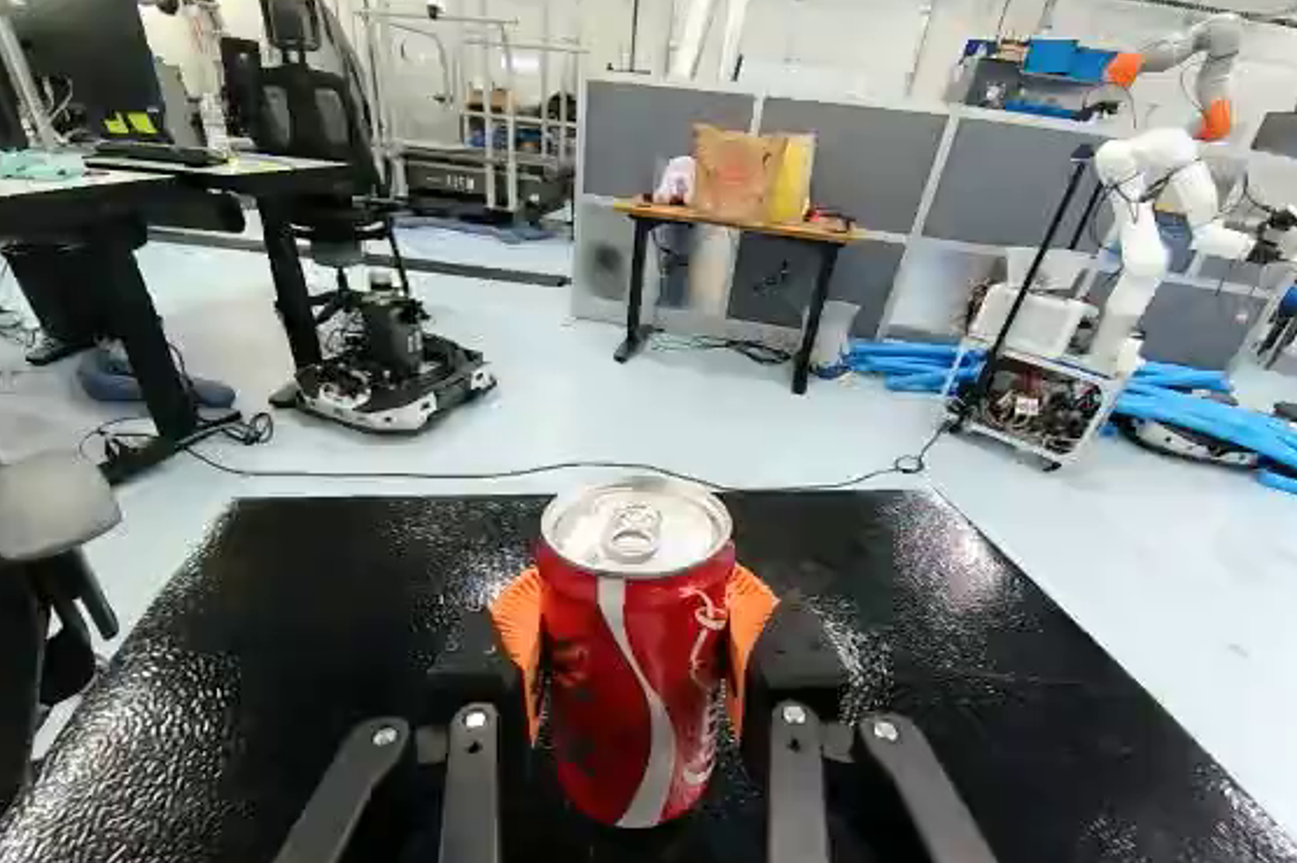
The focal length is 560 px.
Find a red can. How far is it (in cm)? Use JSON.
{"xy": [638, 551], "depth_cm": 15.3}
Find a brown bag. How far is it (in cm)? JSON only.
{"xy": [735, 162], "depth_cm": 203.7}
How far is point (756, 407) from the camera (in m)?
2.50
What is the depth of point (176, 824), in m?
0.18
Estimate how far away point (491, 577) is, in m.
0.29
